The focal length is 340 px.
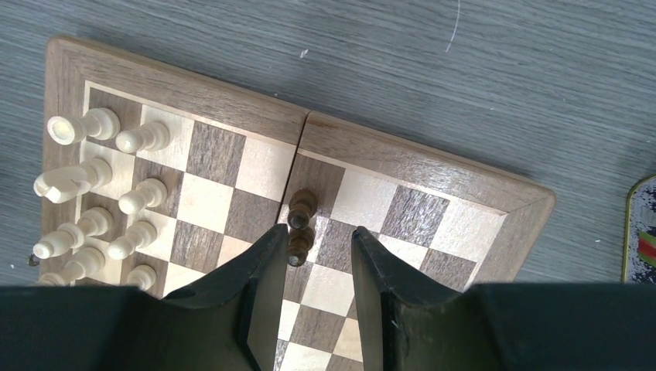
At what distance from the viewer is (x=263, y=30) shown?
0.615 ft

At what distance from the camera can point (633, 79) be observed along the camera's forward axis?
0.595 feet

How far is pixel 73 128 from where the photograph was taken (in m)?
0.154

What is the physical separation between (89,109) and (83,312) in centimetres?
19.3

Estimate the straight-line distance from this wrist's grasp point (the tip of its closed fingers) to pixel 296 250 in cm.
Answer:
2.9

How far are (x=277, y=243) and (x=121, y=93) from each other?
13.3 cm

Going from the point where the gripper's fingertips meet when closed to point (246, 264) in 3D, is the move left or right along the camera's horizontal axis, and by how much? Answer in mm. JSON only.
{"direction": "left", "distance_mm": 19}

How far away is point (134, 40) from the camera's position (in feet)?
0.636

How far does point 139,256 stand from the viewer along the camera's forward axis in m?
0.209

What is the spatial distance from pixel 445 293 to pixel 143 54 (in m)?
0.207

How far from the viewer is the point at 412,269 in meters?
0.092

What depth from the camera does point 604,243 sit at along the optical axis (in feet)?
0.690

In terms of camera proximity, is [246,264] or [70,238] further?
[70,238]

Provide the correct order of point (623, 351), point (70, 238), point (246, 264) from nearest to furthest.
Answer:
point (623, 351), point (246, 264), point (70, 238)

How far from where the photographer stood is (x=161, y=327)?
4.0cm

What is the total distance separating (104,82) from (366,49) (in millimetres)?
143

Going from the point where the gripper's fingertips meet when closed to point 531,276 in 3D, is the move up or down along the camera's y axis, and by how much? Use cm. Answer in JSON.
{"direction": "down", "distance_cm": 4.0}

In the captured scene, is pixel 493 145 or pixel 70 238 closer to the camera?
pixel 70 238

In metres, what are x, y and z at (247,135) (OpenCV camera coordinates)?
(-0.041, -0.029, 0.181)

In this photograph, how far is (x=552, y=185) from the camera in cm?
20.2

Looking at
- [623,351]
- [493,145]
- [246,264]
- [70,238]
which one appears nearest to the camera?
[623,351]

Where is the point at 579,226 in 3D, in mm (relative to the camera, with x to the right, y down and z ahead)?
(161, 23, 208)

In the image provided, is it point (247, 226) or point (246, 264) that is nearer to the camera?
point (246, 264)

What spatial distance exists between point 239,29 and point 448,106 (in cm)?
12.7

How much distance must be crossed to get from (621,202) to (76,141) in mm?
305

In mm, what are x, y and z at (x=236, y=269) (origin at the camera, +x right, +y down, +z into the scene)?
(-24, 22, 91)

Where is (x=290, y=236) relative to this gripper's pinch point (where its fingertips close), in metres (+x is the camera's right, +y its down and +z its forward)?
(-0.015, 0.008, 0.035)
